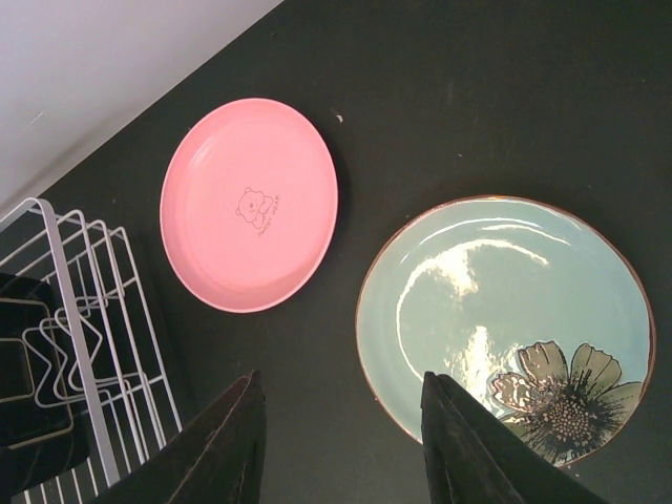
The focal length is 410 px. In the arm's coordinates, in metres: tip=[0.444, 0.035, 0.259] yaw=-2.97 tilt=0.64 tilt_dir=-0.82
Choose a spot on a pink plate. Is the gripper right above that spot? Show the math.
Pink plate: at (250, 193)
Spot straight below the gripper: (460, 316)
Gap right in the picture ≈ -0.196 m
Gap up in the picture ≈ 0.115 m
Picture right, in the arm's axes = (cos(yaw), sin(yaw)) = (cos(-2.97), sin(-2.97)) = (-0.985, -0.171)
Picture up, in the arm's axes = (-sin(yaw), cos(yaw)) = (0.171, -0.985)
Move = gap right × picture right + gap up × picture up = -0.196 × (-0.985, -0.171) + 0.115 × (0.171, -0.985) = (0.213, -0.080) m
Goal = tip + move = (0.444, 0.035) + (0.213, -0.080) = (0.657, -0.045) m
Length of the move = √(0.213² + (-0.080)²) = 0.228 m
Lined up (within 0.02 m)? 0.228 ≥ 0.02, so no
